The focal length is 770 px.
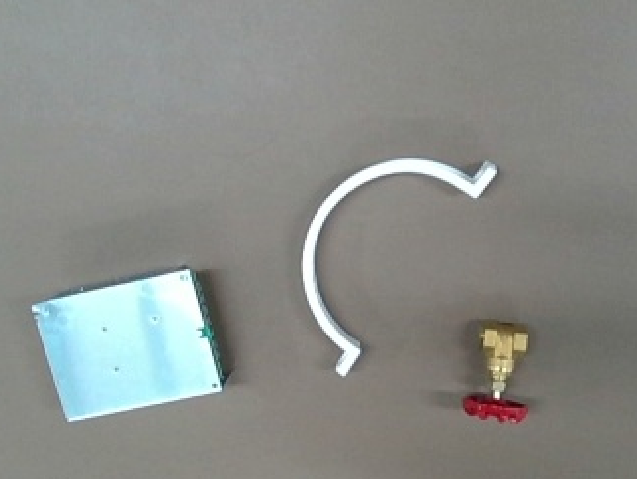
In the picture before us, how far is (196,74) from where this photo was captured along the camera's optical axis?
0.59 m

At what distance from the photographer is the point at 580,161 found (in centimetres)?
58.0

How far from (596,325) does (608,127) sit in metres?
0.15

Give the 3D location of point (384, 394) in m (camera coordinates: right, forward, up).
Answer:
(0.054, 0.624, -0.127)

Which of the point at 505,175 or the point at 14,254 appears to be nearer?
the point at 505,175

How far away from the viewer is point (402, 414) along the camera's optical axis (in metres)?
0.63

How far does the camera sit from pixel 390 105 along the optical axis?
585 mm

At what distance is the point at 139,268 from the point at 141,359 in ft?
0.24

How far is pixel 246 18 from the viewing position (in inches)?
22.96

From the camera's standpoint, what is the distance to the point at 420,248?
0.60 m

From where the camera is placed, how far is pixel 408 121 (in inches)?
23.08

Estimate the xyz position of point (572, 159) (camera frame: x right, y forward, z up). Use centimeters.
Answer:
(19.5, 58.0, 6.1)

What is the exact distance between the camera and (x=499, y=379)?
0.59 m

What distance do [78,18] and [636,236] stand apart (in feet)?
1.51

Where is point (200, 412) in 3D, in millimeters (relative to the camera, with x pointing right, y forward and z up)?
(-98, 640, -144)

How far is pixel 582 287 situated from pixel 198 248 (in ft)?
1.00

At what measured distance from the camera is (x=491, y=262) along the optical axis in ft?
1.97

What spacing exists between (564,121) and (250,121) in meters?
0.24

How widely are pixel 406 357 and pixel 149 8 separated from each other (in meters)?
0.34

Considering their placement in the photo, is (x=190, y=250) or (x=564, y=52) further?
(x=190, y=250)
